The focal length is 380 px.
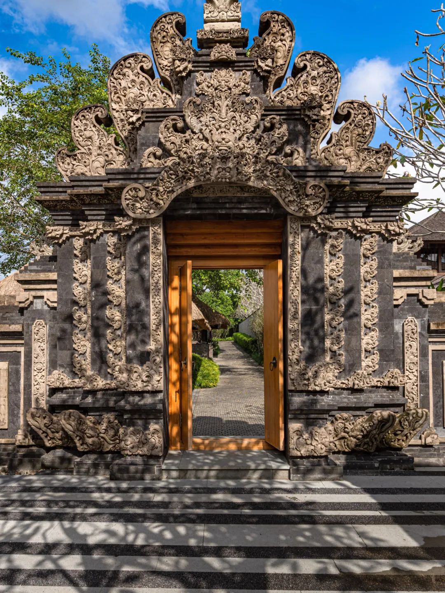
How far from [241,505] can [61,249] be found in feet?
15.0

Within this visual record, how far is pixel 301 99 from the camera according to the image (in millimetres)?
5848

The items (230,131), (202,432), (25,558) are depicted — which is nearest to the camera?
(25,558)

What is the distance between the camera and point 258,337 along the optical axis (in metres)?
23.5

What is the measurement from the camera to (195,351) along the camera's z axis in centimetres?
2095

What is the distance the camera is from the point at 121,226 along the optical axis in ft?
18.4

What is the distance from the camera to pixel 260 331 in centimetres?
2298

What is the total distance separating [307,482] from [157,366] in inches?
104

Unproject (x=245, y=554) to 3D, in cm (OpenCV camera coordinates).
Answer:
(23, 252, 372)

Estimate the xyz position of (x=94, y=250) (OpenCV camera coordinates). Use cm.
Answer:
(-198, -71, 589)

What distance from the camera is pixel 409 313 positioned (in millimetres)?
6020

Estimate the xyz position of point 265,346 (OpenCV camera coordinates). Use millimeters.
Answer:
(724, 837, 6348)

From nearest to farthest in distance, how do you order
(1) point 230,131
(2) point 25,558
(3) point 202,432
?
(2) point 25,558
(1) point 230,131
(3) point 202,432

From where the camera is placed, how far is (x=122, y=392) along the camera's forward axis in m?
5.71

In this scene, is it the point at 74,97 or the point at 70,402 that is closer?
the point at 70,402

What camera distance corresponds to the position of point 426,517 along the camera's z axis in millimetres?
4406

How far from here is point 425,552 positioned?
376 cm

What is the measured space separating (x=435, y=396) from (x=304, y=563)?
372cm

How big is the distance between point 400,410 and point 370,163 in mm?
3807

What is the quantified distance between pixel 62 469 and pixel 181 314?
2.96 m

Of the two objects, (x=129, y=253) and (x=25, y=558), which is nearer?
(x=25, y=558)

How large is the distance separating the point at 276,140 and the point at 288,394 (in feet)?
12.1

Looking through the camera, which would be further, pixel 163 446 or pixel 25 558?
pixel 163 446
